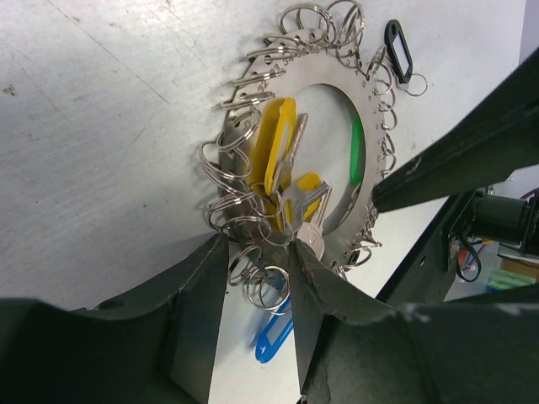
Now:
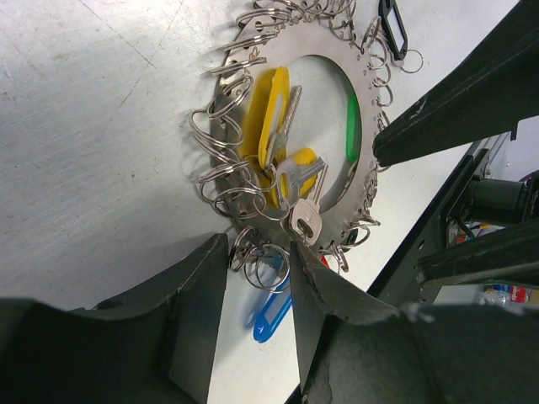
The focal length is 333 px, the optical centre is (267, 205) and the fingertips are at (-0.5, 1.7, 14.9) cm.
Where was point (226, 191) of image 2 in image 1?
[233, 219]
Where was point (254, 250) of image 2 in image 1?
[258, 271]
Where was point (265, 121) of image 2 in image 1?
[272, 150]
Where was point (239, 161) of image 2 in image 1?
[246, 192]
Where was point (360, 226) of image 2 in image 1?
[362, 248]
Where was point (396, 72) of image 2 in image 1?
[400, 95]
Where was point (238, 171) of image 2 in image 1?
[245, 201]
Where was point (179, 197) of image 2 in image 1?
[188, 224]
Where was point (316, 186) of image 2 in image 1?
[319, 209]
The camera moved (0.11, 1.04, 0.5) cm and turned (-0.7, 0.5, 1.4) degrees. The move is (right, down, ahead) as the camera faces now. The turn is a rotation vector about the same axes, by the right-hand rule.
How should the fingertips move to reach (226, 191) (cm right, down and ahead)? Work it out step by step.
Match in image 1: (233, 219)
Lens distortion: small
Without the rotation = (233, 219) rotated by (0.7, -0.5, -1.4) degrees = (230, 216)
Disparity in y = 216 - 191 = 25 px
Pixels from centre = 216 - 205 = 11 px
Depth = (focal length * move down - pixels from centre * move ahead) / disparity = (333 * 1.04 - 11 * 0.5) / 25 = (346.32 - 5.5) / 25 = 340.82 / 25 = 13.6 cm
Right of the camera = (x - centre x) * depth / focal length = (226 - 267) * 13.6 / 333 = -1.7 cm
Down from the camera = (y - centre y) * depth / focal length = (191 - 205) * 13.6 / 333 = -0.6 cm
Offset = (right, down, depth) - fingertips = (-1.7, -0.6, 13.6) - (-0.5, 1.7, 14.9) = (-1.2, -2.3, -1.3) cm
Between the fingers? no
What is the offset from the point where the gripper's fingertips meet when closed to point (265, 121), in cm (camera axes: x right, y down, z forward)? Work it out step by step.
Match in image 1: (272, 150)
Lens distortion: small
Without the rotation = (272, 150) rotated by (0.7, -0.5, -1.4) degrees = (268, 146)
Disparity in y = 146 - 121 = 25 px
Pixels from centre = 146 - 205 = -59 px
Depth = (focal length * move down - pixels from centre * move ahead) / disparity = (333 * 1.04 - (-59) * 0.5) / 25 = (346.32 - (-29.5)) / 25 = 375.82 / 25 = 15.0 cm
Right of the camera = (x - centre x) * depth / focal length = (265 - 267) * 15.0 / 333 = -0.1 cm
Down from the camera = (y - centre y) * depth / focal length = (121 - 205) * 15.0 / 333 = -3.8 cm
Offset = (right, down, depth) - fingertips = (-0.1, -3.8, 15.0) - (-0.5, 1.7, 14.9) = (0.4, -5.5, 0.1) cm
Between the fingers? no
